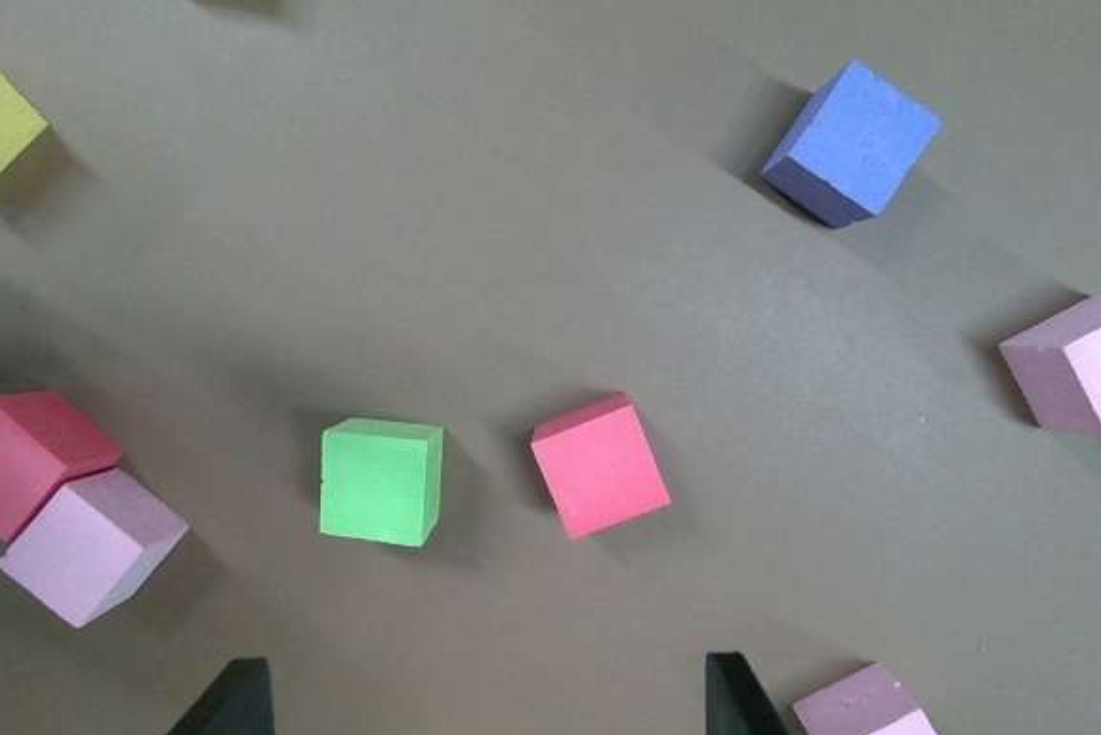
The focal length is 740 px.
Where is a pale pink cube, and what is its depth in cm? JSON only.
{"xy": [867, 711], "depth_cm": 42.9}
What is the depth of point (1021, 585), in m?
0.459
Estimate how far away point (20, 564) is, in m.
0.419
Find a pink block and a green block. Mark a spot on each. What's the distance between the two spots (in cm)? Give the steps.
Pink block: at (592, 453), depth ≈ 40.3 cm
Green block: at (378, 462), depth ≈ 40.6 cm
Gap in the image plane ≈ 11.7 cm
Depth gap = 40.6 - 40.3 = 0.3 cm
Distance = sqrt(gap in the image plane^2 + depth gap^2) = sqrt(11.7^2 + 0.3^2) = 11.7 cm
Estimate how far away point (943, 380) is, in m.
0.449
